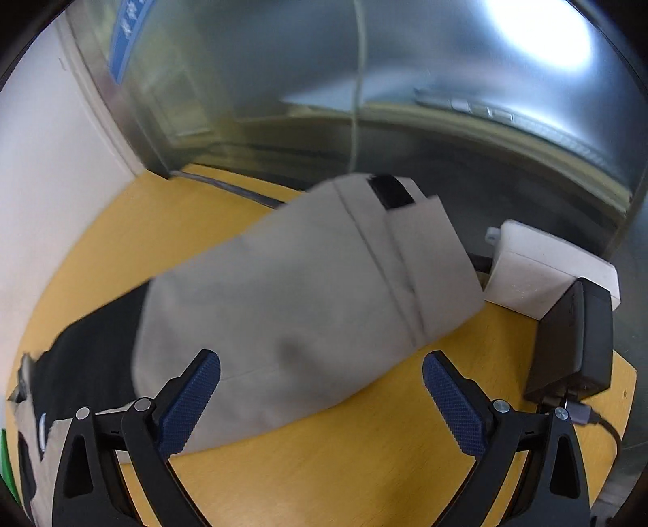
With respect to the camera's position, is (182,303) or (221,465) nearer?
(221,465)

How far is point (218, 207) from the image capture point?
0.298 m

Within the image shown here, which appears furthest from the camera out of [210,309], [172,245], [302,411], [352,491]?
[172,245]

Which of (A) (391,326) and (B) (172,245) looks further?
(B) (172,245)

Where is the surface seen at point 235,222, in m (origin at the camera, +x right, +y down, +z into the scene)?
(-0.098, -0.064, 0.265)

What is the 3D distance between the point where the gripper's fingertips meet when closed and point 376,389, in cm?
4.2

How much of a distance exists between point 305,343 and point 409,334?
66mm

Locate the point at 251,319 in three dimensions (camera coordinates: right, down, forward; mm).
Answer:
(-52, 30, 176)

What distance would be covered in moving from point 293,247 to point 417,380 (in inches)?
5.28

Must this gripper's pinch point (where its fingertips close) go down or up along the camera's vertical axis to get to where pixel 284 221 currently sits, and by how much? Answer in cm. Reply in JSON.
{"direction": "up", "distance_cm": 8.6}

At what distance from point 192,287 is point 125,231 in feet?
1.072

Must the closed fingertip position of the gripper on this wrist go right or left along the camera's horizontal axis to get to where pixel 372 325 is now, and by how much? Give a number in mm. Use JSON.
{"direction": "right", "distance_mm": 31}

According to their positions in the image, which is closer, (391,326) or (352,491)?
(352,491)

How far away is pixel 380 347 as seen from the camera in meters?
0.145

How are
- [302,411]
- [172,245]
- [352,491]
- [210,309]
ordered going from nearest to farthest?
[352,491], [302,411], [210,309], [172,245]

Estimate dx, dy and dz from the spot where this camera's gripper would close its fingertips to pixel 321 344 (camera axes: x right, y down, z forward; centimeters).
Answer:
(-0.1, 0.5, 2.5)

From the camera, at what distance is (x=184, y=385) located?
0.075 m

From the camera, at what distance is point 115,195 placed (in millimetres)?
594

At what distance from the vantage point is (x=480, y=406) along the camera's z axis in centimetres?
6.1

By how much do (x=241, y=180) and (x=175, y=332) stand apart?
9.42 inches

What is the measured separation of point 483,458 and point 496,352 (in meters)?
0.107

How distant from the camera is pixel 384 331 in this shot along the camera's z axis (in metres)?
0.148

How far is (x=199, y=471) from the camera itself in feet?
0.382

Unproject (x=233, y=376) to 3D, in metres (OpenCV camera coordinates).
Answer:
(-0.061, 0.067, 0.154)

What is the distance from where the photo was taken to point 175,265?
0.763 ft

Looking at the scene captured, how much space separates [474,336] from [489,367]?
0.077 ft

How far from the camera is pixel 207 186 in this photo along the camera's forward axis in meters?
0.355
